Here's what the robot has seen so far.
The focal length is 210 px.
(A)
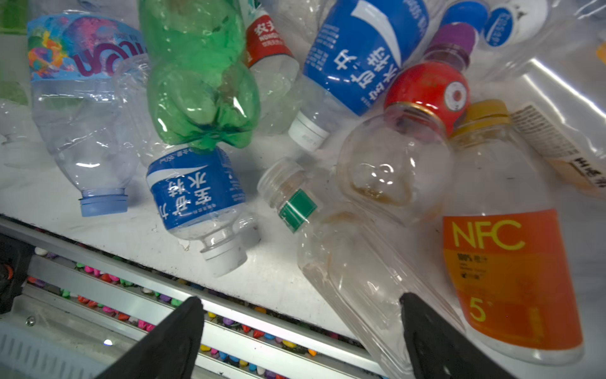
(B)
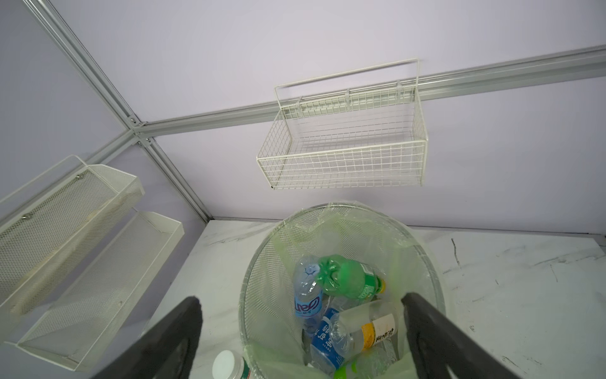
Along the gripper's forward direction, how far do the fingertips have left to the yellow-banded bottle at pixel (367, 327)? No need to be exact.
15 cm
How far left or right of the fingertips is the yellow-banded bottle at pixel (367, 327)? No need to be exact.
right 11 cm
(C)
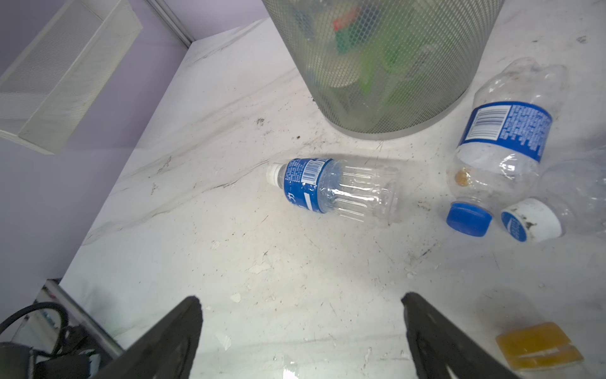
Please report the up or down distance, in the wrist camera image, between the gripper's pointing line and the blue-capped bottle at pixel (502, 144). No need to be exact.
up 3 cm
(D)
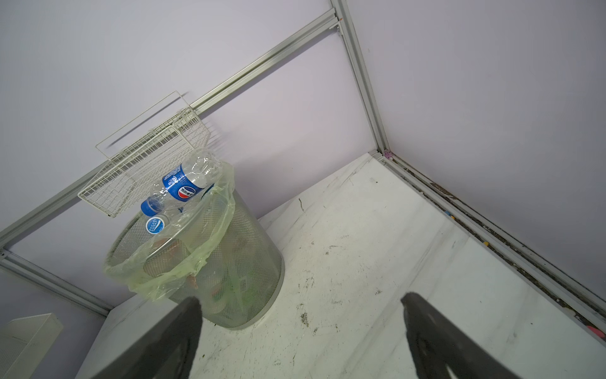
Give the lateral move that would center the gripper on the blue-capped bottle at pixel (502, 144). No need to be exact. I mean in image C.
right 18 cm
